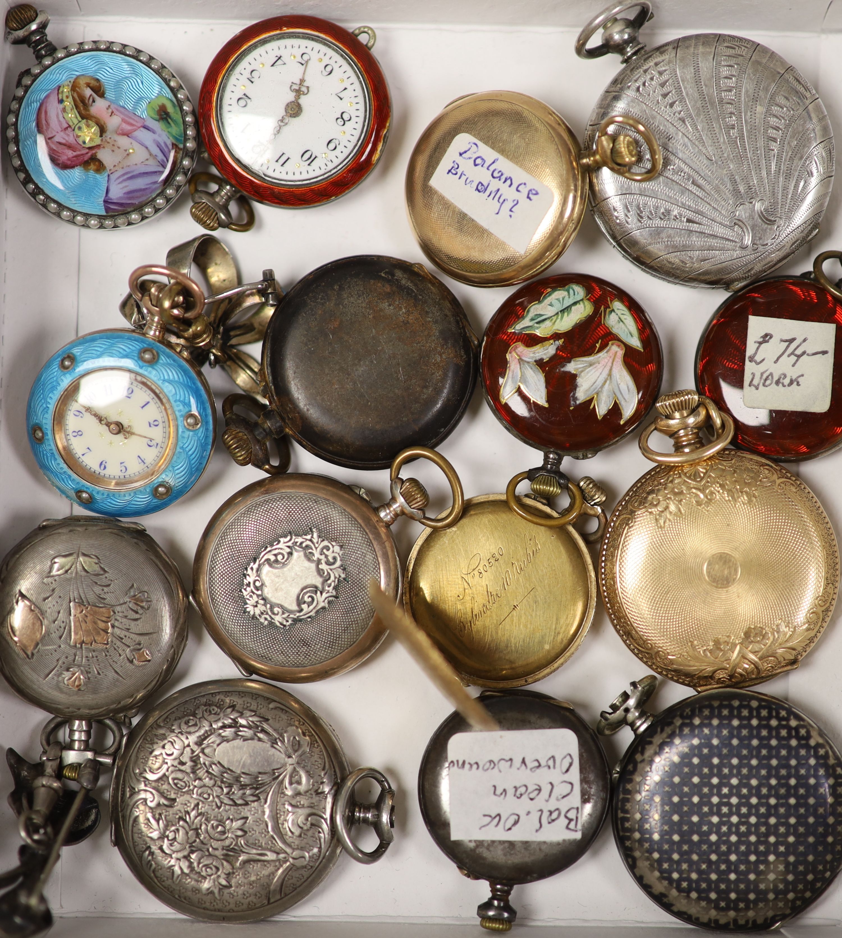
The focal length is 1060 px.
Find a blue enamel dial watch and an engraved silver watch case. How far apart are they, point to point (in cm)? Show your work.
Blue enamel dial watch: pixel (142, 393), depth ≈ 16.0 cm
Engraved silver watch case: pixel (237, 800), depth ≈ 16.0 cm
Gap across the image ≈ 6.3 cm
Depth gap = 16.0 − 16.0 = 0.0 cm
Straight-line distance = √(gap across the image² + depth gap²) = √(6.3² + 0.0²) = 6.3 cm
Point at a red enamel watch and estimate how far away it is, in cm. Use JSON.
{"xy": [292, 112], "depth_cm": 15.9}
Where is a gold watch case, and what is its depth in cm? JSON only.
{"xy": [717, 557], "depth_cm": 16.0}
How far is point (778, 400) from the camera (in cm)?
15.9
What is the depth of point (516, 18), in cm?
16.7
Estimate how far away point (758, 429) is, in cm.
16.1
